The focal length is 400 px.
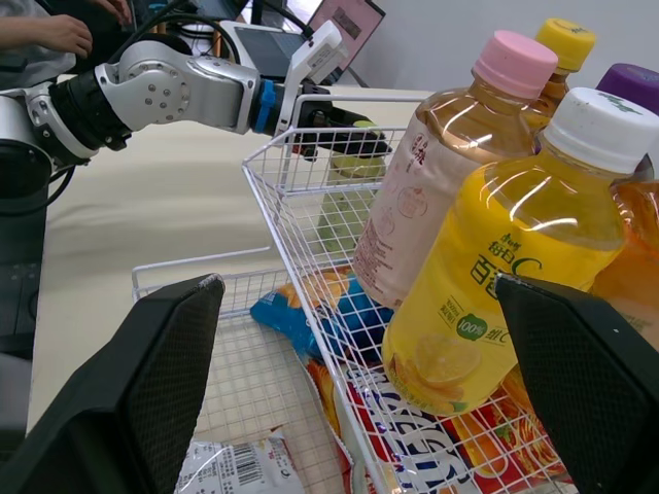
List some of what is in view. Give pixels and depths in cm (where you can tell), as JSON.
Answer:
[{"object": "yellow drink bottle", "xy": [494, 288]}, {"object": "pink-capped bottle", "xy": [439, 196], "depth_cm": 20.5}]

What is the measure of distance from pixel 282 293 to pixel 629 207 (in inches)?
10.45

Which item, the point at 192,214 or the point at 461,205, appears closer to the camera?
the point at 461,205

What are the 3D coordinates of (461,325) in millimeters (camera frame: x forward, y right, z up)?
(176, 58, -34)

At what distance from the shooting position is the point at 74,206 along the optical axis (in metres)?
0.453

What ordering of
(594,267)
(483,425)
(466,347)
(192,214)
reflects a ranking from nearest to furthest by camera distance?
(594,267) < (466,347) < (483,425) < (192,214)

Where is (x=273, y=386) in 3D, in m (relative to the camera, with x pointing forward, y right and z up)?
(0.357, -0.049, -0.122)

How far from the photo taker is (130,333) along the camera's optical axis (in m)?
0.068

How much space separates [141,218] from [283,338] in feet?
0.727

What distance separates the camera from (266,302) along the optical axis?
380mm

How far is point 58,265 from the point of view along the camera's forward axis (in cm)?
39.5

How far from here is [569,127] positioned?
0.132m

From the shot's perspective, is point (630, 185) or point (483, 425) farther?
point (483, 425)

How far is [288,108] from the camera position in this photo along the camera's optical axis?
36.3 centimetres

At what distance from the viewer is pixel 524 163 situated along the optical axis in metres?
0.154

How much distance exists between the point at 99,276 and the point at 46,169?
0.112 m

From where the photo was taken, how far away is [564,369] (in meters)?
0.075
